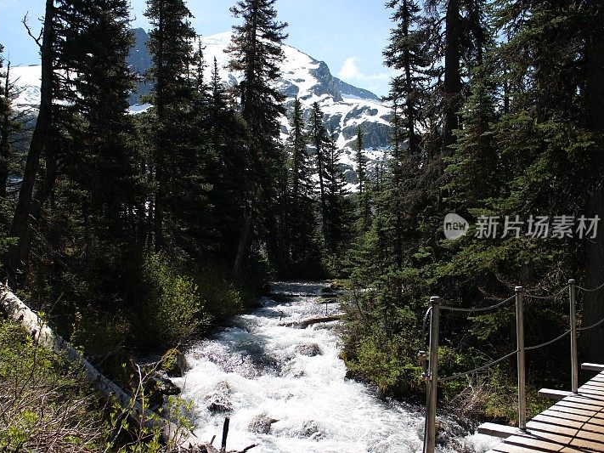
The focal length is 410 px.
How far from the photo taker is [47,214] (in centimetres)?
1360

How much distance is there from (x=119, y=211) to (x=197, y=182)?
4.24m

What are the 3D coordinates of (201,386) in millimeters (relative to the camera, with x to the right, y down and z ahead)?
(-2340, 3723, 9579)

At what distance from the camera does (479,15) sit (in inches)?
521

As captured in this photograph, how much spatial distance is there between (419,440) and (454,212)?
6.53 metres

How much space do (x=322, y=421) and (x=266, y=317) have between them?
838cm

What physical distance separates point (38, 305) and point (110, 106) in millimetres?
7953

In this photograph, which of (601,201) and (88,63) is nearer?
(601,201)

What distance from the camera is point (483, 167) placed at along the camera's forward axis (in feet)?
35.2

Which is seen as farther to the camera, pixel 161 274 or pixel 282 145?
pixel 282 145

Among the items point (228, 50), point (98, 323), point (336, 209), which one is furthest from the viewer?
point (336, 209)

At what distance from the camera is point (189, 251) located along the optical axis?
62.1 feet

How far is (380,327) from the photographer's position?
37.9 feet

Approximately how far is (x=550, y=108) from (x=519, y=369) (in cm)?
732

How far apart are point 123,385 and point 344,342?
20.7ft

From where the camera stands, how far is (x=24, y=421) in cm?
344

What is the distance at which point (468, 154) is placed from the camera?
10.9 metres

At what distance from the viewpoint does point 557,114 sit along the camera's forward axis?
9.47m

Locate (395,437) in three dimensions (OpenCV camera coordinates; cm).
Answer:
(173, 392, 773)

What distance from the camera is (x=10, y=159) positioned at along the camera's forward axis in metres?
24.7

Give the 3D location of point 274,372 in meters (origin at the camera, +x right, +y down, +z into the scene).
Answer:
(-0.71, 3.81, 10.77)

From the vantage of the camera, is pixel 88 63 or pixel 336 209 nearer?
pixel 88 63

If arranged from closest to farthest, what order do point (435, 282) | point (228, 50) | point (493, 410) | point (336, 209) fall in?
point (493, 410)
point (435, 282)
point (228, 50)
point (336, 209)
